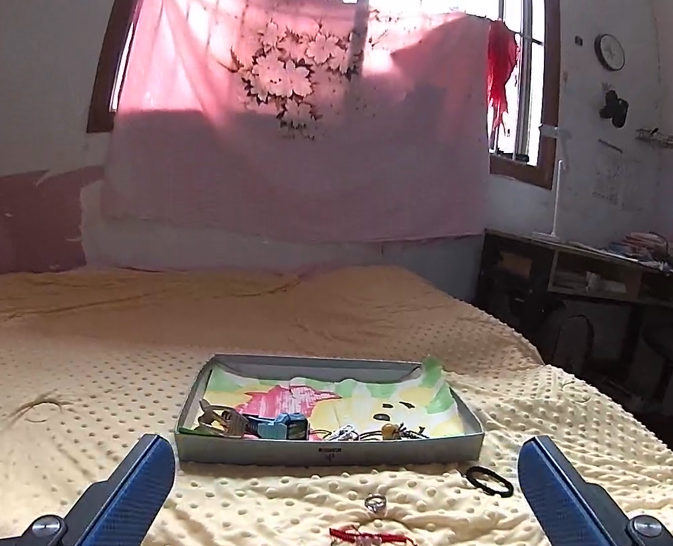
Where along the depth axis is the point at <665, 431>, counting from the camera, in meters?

1.118 m.

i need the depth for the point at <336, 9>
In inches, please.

49.0 in.

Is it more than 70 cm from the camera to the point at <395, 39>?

Yes.

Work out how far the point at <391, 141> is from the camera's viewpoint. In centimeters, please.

133.6 cm.

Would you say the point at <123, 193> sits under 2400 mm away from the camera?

Yes.

